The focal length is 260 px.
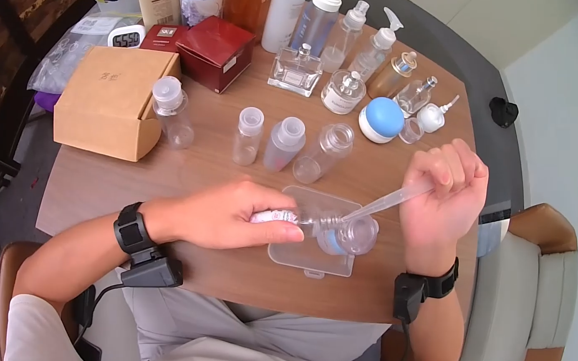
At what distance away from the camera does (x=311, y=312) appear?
11.84 inches

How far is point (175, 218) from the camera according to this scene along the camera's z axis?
231 mm

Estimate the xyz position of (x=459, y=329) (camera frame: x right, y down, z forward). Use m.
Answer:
(0.242, 0.202, 0.253)

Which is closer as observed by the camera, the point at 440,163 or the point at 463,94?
the point at 440,163

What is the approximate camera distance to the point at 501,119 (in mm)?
1583

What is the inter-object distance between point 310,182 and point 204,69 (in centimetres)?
20.6

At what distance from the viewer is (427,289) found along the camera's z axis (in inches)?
9.91

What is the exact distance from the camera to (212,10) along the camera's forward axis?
0.303 metres

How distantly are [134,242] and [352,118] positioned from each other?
13.47 inches

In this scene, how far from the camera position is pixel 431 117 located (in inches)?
16.15

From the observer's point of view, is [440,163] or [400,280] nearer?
[440,163]

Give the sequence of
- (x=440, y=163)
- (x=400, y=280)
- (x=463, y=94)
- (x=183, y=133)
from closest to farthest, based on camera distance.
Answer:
(x=440, y=163) < (x=400, y=280) < (x=183, y=133) < (x=463, y=94)

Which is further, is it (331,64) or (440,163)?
(331,64)

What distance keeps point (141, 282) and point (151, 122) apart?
180 mm

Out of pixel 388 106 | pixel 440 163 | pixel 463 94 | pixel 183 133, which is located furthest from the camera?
pixel 463 94

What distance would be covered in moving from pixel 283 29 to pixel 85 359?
2.647 ft

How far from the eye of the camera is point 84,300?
1.322 feet

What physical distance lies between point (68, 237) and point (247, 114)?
0.245 meters

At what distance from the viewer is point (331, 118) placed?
1.268ft

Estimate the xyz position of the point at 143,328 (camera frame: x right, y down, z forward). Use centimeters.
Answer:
(-29.8, 30.1, 39.9)

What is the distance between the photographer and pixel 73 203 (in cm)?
24.8

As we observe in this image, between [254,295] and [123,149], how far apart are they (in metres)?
0.236

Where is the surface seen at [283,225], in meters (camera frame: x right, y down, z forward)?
(-0.005, 0.038, 0.219)
